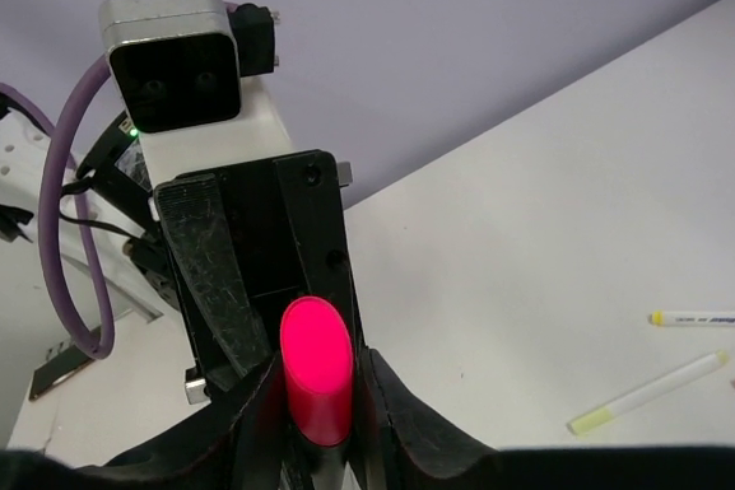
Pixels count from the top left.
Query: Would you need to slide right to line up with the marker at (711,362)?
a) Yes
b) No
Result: a) Yes
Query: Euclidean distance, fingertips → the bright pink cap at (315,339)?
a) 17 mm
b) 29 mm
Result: b) 29 mm
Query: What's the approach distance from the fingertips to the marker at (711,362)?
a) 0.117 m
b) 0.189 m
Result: a) 0.117 m
